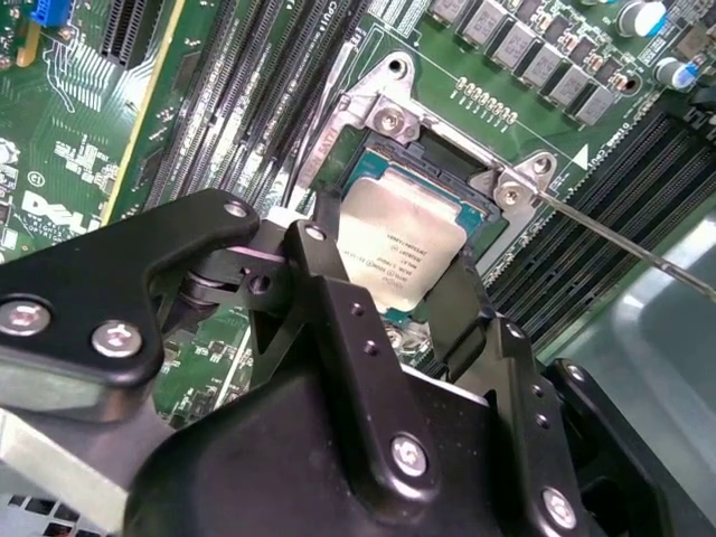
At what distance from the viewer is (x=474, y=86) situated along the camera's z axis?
0.423ft

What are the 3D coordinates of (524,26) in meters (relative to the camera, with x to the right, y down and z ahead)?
(0.044, -0.063, 0.115)

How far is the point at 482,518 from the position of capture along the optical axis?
0.067 m

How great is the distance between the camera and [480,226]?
149 mm

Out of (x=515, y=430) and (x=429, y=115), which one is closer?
(x=515, y=430)

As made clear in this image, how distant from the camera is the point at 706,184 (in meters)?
0.143

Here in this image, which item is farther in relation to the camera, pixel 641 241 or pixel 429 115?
pixel 641 241

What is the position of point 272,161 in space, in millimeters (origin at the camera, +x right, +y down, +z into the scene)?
(-26, -33, 139)

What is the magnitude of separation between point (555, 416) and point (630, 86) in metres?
0.102

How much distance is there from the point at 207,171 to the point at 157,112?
3.2cm

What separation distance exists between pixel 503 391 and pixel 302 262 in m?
0.051

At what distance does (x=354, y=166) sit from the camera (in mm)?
138

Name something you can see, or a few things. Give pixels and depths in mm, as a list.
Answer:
- small flat square cpu [408,239]: 144 mm

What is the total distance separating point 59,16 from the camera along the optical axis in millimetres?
114

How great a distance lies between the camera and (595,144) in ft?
0.454

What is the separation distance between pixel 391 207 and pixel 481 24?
55mm

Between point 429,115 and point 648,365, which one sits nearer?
point 429,115

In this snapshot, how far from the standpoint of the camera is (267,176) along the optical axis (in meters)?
0.141
